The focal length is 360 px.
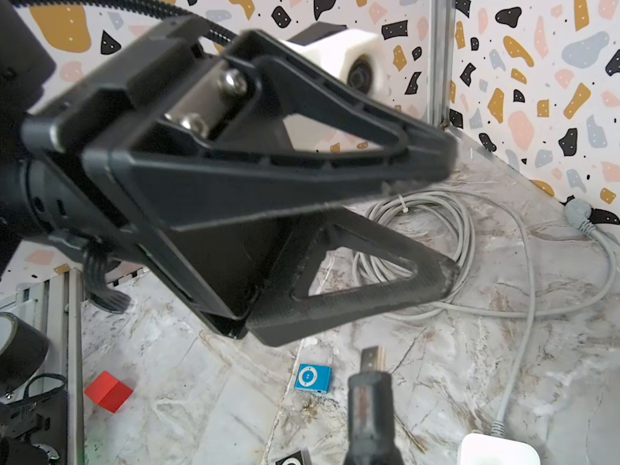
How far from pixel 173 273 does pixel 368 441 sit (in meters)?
0.084

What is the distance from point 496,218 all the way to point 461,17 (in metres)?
0.335

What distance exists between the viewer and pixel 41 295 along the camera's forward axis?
0.641m

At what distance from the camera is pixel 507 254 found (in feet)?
1.563

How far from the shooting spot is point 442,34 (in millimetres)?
642

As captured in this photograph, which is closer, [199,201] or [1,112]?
[199,201]

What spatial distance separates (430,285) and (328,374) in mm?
327

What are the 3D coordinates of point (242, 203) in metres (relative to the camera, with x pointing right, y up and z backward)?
(-0.016, 0.006, -0.096)

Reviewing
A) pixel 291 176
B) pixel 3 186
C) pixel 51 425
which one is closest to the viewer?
pixel 291 176

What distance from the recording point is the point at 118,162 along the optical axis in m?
0.100

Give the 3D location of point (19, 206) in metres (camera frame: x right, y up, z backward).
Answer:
(-0.112, 0.008, -0.165)

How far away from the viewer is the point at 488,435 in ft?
1.103

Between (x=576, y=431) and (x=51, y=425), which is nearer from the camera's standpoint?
(x=576, y=431)

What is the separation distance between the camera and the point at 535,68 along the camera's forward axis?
1.649 ft

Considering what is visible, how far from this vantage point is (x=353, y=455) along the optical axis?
83 millimetres

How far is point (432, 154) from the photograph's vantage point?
3.54 inches

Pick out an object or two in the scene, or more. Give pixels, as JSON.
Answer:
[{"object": "cable plug", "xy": [370, 388]}]

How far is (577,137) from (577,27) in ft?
0.442
